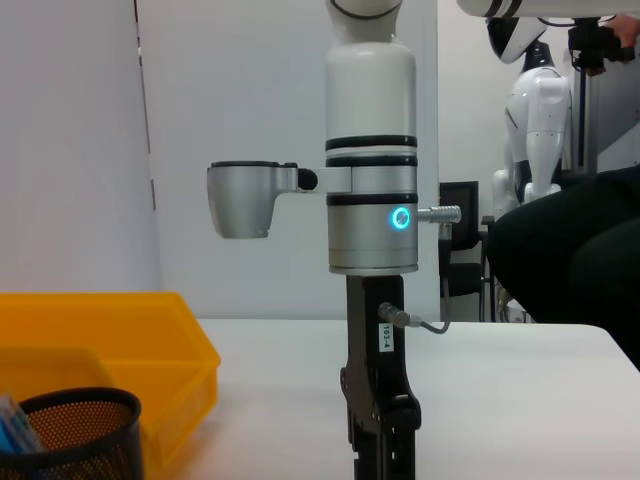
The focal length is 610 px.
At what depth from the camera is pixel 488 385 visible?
0.604m

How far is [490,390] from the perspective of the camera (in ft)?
1.935

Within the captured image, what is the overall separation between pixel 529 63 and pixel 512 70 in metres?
0.707

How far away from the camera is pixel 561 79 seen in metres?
1.896

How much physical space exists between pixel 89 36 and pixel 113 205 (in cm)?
20.5

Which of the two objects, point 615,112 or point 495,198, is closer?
point 615,112

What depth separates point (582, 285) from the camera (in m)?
1.061

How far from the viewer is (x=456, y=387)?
0.602 meters

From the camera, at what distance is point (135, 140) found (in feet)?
2.745

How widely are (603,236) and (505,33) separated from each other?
3.912ft

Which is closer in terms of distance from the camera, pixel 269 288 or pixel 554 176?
pixel 269 288

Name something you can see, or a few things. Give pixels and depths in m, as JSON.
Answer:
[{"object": "white table", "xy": [521, 380], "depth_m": 0.610}, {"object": "yellow bin", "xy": [100, 329], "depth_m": 0.539}]

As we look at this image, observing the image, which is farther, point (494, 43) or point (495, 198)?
point (495, 198)

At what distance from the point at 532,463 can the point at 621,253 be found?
0.655m

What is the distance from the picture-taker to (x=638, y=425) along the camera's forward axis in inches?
19.97

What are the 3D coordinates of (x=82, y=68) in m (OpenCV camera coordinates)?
(-0.270, -0.204, 0.721)

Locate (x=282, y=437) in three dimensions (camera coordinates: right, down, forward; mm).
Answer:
(-26, 165, 517)

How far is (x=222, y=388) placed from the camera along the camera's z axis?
2.070 feet
